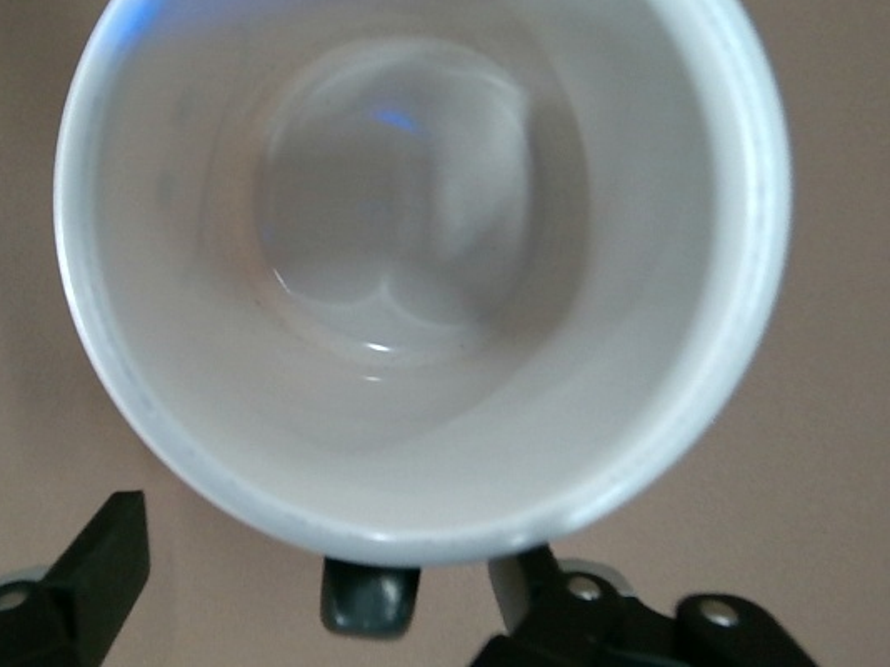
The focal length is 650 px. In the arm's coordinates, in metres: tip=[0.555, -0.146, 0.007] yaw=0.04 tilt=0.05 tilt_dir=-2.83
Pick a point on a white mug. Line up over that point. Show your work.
White mug: pixel (425, 162)
Spot straight below the gripper: (321, 490)
Gap right in the image ≈ 0.027 m
Gap up in the image ≈ 0.086 m
Image right, in the arm's axes = (cos(yaw), sin(yaw)) = (cos(0.04), sin(0.04)) = (0.999, 0.040)
Image up, in the arm's axes = (-sin(yaw), cos(yaw)) = (-0.040, 0.999)
Move = gap right × image right + gap up × image up = 0.027 × (0.999, 0.040) + 0.086 × (-0.040, 0.999) = (0.024, 0.087) m
Target = tip + move = (0.555, -0.146) + (0.024, 0.087) = (0.579, -0.059) m
Length of the move = √(0.024² + 0.087²) = 0.090 m
Lined up to begin with (within 0.02 m)? 0.090 ≥ 0.02, so no
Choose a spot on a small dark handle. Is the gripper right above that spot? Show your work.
Small dark handle: pixel (365, 601)
Spot straight below the gripper: (321, 490)
Gap right in the image ≈ 0.014 m
Gap up in the image ≈ 0.012 m, after correcting for the viewing angle (in raw pixels, the point is below the landing spot)
Image right, in the arm's axes = (cos(yaw), sin(yaw)) = (cos(0.04), sin(0.04)) = (0.999, 0.040)
Image up, in the arm's axes = (-sin(yaw), cos(yaw)) = (-0.040, 0.999)
Move = gap right × image right + gap up × image up = 0.014 × (0.999, 0.040) + 0.012 × (-0.040, 0.999) = (0.014, 0.013) m
Target = tip + move = (0.555, -0.146) + (0.014, 0.013) = (0.569, -0.133) m
Length of the move = √(0.014² + 0.013²) = 0.019 m
Lined up (within 0.02 m)? 0.019 < 0.02, so yes
